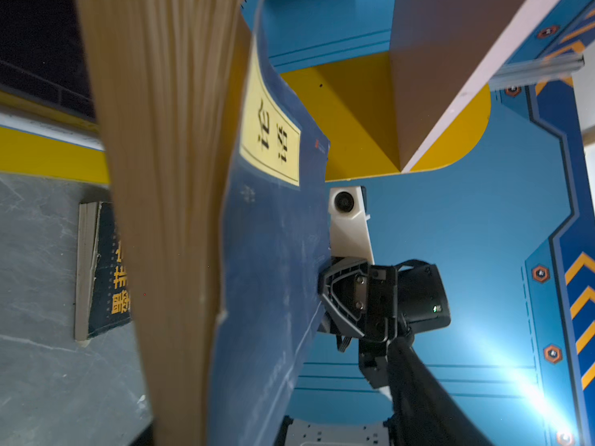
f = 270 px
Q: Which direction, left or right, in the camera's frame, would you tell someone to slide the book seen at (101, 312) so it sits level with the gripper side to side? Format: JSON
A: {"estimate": "right"}
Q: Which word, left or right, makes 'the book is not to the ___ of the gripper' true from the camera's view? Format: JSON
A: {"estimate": "right"}
